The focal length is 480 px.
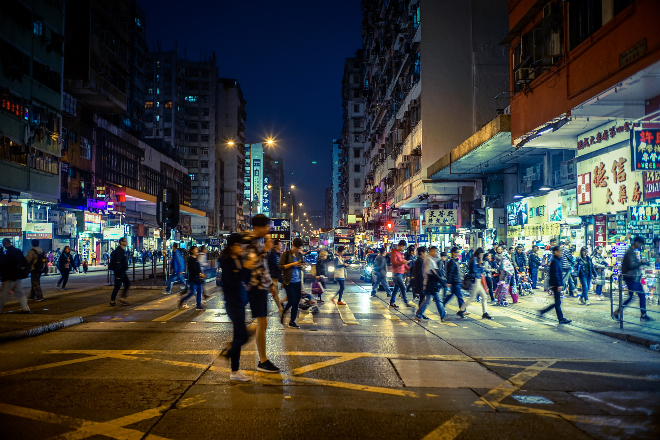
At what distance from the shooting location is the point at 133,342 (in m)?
8.00

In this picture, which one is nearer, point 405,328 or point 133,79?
point 405,328

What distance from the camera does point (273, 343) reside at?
8117 millimetres

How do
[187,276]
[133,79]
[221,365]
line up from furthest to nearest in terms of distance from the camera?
1. [133,79]
2. [187,276]
3. [221,365]

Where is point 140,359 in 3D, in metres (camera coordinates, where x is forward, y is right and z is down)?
(6.73, -2.68, 1.97)

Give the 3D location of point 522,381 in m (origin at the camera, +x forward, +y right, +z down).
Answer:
(5.84, 2.36, 1.98)

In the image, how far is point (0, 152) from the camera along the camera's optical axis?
24172mm

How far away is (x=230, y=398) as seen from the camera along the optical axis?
4902 millimetres

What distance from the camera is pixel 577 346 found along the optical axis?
27.5 ft

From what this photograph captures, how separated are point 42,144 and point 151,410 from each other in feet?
94.2

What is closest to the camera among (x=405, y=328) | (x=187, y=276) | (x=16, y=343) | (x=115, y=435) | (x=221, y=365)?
(x=115, y=435)

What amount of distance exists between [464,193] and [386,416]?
26171 millimetres

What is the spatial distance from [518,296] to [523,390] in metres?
11.7

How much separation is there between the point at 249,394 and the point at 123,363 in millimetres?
2408

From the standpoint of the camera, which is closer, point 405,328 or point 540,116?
point 405,328

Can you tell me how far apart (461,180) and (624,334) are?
19221mm

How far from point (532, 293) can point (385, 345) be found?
1176 centimetres

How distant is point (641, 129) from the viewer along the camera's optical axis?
1047 centimetres

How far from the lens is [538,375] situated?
6184 millimetres

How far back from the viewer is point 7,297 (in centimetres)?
1075

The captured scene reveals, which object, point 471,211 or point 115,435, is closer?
point 115,435

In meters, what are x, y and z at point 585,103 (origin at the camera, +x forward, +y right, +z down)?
(12.41, 6.67, -3.03)

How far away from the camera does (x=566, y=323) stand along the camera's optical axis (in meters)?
10.9
